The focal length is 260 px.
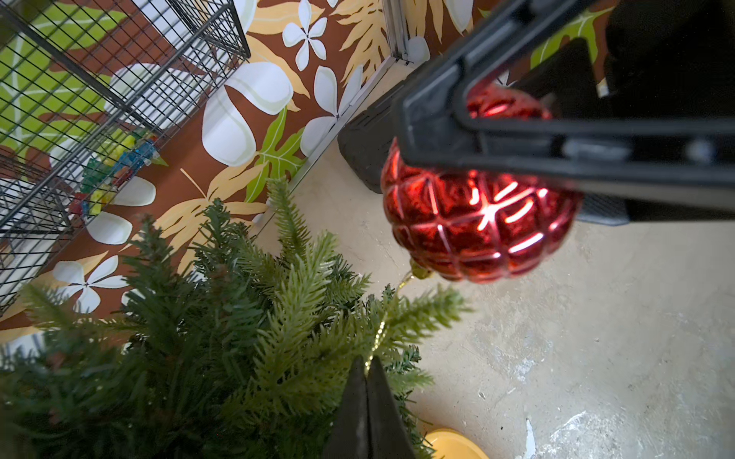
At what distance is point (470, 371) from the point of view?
0.340m

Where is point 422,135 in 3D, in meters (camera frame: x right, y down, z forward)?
(0.012, -0.019, 0.056)

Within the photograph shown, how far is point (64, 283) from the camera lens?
35.4 cm

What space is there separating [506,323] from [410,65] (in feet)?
1.813

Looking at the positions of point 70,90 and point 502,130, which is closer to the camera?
point 502,130

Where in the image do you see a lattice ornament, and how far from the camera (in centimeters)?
(473, 226), 6.2 centimeters

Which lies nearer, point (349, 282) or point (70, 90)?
point (349, 282)

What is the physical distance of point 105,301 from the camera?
1.330 feet

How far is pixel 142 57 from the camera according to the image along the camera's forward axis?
30.8 centimetres

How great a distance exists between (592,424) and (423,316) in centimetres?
36.8

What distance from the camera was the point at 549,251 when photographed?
2.57 inches

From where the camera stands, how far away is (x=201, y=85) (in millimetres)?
367

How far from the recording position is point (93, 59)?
0.916 feet

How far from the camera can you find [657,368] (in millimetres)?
293

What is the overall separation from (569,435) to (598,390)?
2.35 inches

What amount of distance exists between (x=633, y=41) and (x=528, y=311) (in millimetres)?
338

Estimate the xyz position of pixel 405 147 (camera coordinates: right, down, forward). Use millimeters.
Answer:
(9, -17, 57)

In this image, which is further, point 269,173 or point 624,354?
point 269,173
